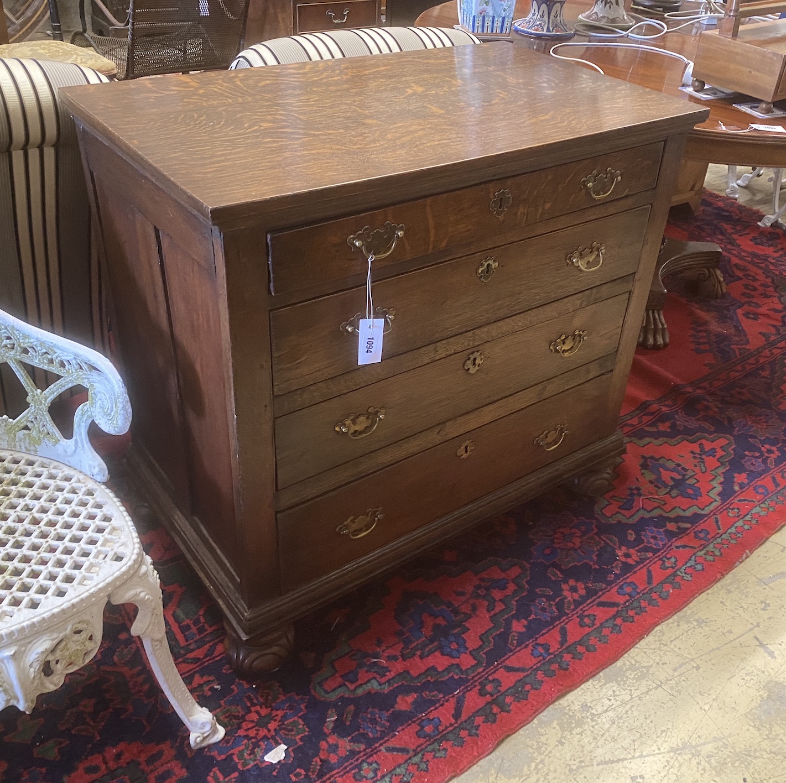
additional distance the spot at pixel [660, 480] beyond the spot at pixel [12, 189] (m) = 0.42
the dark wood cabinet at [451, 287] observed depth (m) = 1.74
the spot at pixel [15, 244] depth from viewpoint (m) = 1.95
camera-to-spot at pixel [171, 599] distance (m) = 1.99
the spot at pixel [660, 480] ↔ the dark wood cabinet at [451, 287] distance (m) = 0.79
